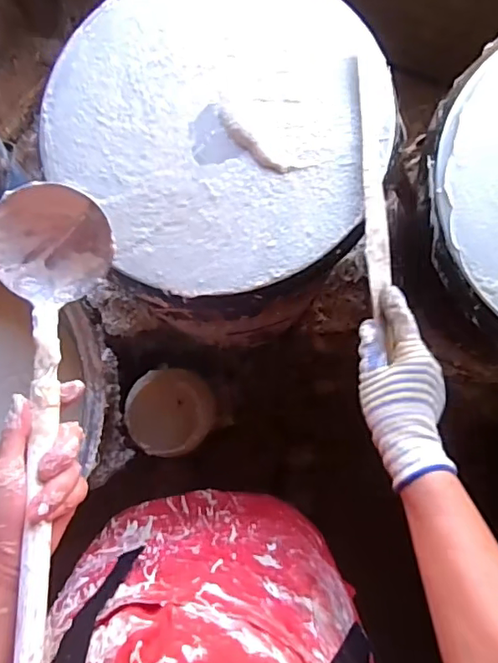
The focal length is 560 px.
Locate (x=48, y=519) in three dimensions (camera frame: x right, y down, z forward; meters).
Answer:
(-0.140, 0.131, 0.376)

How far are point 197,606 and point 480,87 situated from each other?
22.95 inches

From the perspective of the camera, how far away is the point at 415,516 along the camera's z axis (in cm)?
47.6

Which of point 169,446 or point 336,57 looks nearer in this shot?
point 336,57

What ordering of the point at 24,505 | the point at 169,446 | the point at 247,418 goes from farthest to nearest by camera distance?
1. the point at 247,418
2. the point at 169,446
3. the point at 24,505

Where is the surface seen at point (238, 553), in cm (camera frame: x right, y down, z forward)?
(-1.3, 25.0, 62.8)

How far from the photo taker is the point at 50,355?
413 millimetres

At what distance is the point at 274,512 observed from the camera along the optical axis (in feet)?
2.602

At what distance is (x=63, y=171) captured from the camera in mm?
601

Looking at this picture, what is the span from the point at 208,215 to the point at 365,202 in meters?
0.160

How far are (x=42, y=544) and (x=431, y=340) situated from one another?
67.1 cm

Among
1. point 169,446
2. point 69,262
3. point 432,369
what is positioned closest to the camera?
point 69,262

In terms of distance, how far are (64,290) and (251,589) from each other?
0.336 metres

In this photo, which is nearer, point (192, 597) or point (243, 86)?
point (192, 597)

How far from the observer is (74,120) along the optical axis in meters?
0.610

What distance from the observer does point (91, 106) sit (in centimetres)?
61.2

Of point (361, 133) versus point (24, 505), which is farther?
point (361, 133)

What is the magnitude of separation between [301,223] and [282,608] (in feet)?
1.241

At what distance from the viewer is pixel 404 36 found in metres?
1.321

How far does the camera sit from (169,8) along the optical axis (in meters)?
0.630

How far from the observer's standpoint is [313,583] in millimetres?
593

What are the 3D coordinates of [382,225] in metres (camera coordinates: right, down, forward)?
(0.134, -0.107, 0.579)

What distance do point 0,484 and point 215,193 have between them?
358 mm
